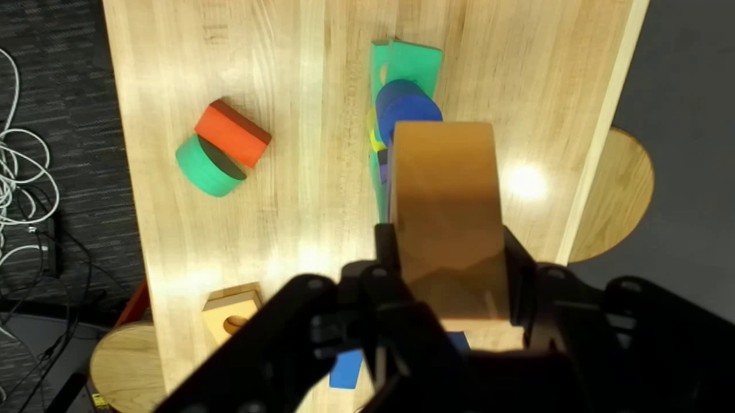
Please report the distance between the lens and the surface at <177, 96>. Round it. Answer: 49 centimeters, roughly.
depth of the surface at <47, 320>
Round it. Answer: Depth: 150 centimeters.
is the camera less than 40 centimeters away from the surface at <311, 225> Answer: No
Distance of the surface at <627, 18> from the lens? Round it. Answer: Depth: 48 centimeters.
